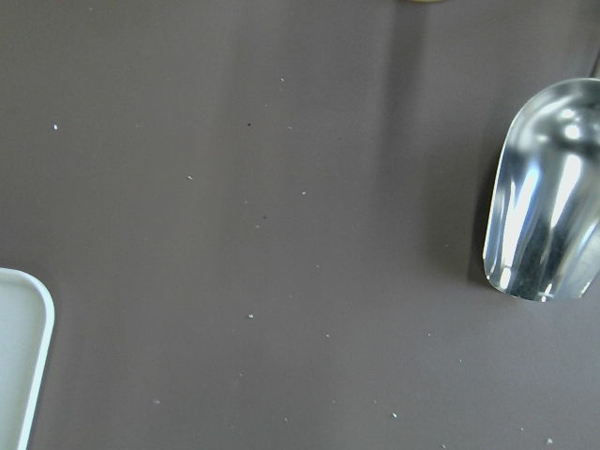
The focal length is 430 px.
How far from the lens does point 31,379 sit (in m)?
0.299

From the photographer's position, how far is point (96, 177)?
12.87 inches

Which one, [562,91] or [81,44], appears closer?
[562,91]

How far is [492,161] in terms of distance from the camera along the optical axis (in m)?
0.320

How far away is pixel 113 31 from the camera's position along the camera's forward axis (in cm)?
34.8

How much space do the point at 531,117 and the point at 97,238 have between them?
31.4 centimetres

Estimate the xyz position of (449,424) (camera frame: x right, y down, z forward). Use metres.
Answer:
(0.099, 0.135, 0.290)

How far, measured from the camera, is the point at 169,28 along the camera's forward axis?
347 millimetres

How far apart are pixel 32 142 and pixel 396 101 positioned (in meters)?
0.281

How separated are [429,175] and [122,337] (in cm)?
25.0

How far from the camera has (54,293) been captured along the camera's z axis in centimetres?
31.3

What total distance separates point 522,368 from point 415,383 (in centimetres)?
7.4

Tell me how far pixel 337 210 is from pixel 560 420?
205 millimetres

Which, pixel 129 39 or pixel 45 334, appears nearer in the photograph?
pixel 45 334

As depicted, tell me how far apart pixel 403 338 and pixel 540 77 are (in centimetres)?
22.4

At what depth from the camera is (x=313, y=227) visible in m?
0.316

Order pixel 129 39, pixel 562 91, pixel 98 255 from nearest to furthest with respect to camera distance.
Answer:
pixel 562 91 < pixel 98 255 < pixel 129 39

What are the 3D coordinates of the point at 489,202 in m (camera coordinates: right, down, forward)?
(0.137, -0.015, 0.316)

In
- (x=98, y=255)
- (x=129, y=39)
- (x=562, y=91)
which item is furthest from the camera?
(x=129, y=39)

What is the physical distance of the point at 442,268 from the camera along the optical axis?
1.011 ft

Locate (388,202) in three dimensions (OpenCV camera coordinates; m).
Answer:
(0.064, -0.016, 0.317)

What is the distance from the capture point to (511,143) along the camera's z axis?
0.934 feet
